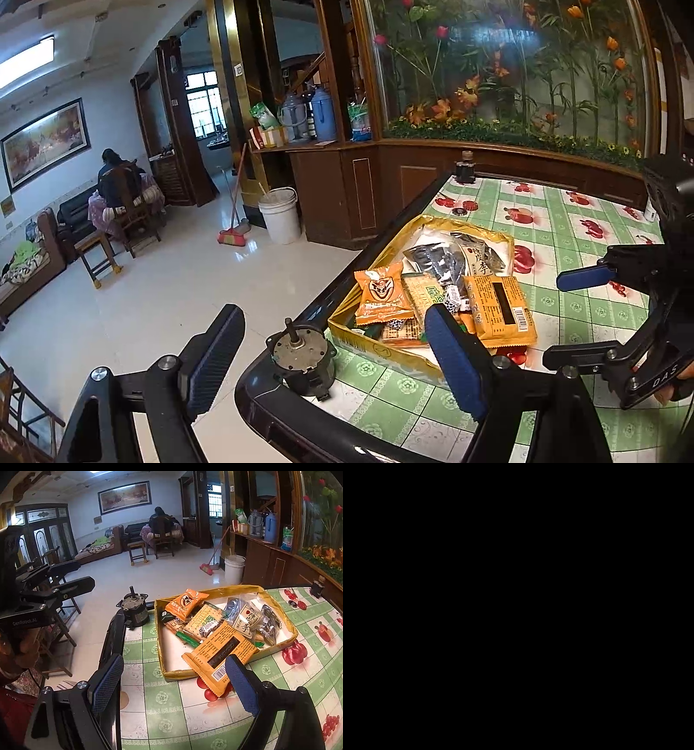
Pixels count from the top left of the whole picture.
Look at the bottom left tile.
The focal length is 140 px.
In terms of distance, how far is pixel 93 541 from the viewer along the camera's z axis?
13.441 feet

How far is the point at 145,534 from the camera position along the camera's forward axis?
2908 millimetres

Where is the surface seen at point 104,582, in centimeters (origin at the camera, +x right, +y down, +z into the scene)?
(-127.1, -54.9, 247.7)

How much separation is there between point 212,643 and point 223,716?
11.8 centimetres

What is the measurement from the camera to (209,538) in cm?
342.3

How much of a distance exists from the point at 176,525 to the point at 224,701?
360.1 cm

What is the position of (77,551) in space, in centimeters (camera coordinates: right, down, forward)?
(-350.4, -224.1, 411.2)

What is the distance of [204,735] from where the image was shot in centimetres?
13.9

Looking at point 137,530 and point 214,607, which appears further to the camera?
point 137,530

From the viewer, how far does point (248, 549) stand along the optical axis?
1.444 m

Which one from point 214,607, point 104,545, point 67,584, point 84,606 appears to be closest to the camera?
point 67,584

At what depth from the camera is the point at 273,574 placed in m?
1.194

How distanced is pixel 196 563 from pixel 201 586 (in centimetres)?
97.4

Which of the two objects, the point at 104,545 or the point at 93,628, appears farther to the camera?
the point at 104,545

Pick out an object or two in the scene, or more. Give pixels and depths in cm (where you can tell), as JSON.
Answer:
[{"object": "shallow yellow cardboard tray", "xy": [160, 642]}, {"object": "small metal motor", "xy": [134, 611], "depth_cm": 30.1}, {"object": "large orange packet", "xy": [220, 656], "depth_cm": 18.5}, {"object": "table", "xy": [165, 718], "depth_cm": 16.8}, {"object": "small orange packet", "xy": [185, 604], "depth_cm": 29.7}]

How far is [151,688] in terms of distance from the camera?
0.210 m

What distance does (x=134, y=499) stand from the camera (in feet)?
11.797

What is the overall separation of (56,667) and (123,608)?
1416mm
